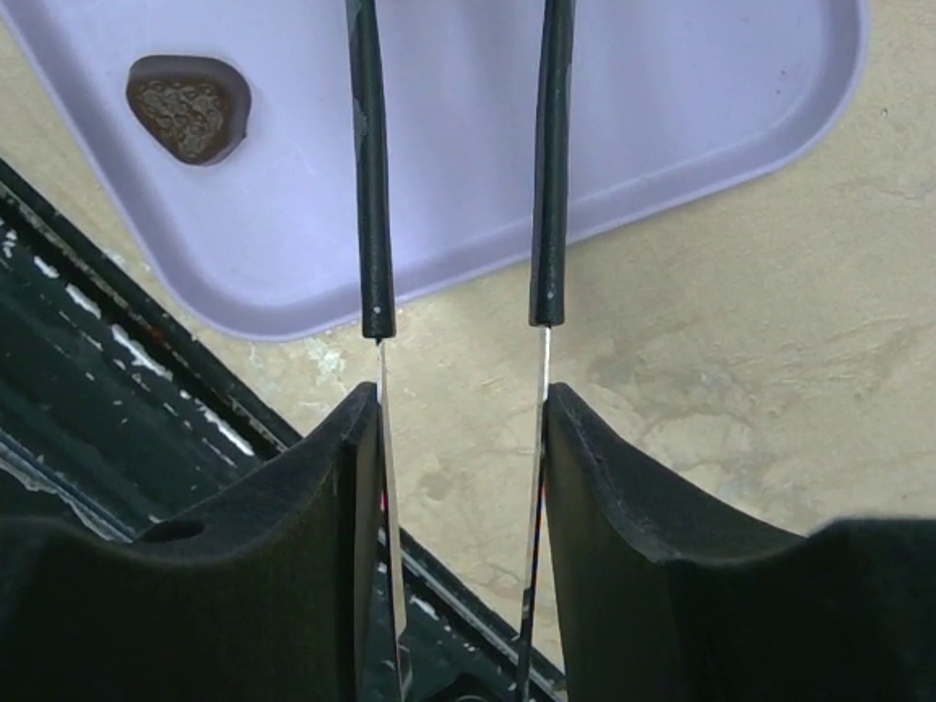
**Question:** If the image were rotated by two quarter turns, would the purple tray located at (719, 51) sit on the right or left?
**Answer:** left

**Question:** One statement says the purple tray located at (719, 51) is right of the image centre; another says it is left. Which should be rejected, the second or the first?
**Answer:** the second

